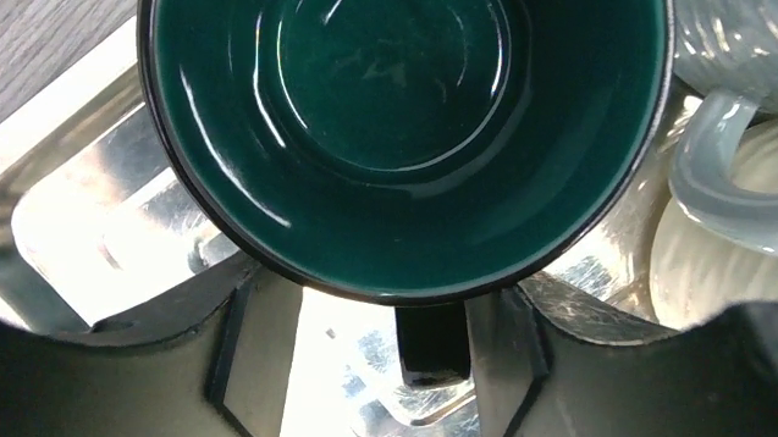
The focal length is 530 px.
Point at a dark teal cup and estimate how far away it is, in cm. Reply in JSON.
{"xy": [406, 22], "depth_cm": 12.0}
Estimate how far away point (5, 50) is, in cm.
16.7
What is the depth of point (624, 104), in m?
0.091
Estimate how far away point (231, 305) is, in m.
0.085
